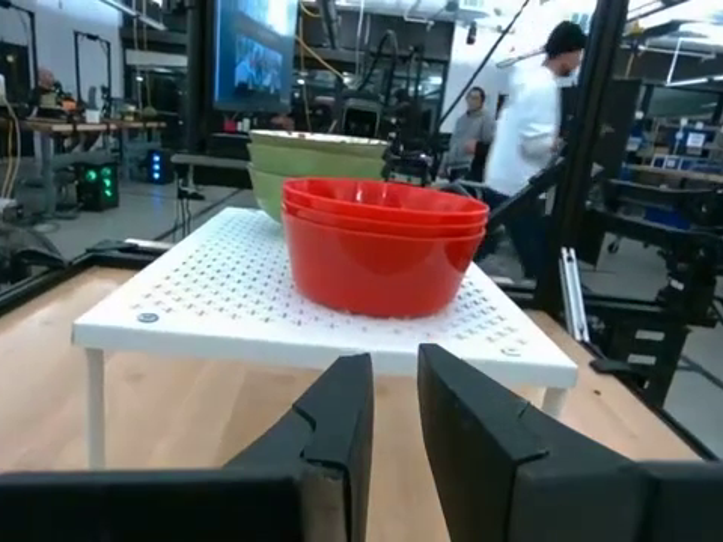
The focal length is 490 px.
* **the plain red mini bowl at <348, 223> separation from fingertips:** 14.6 cm.
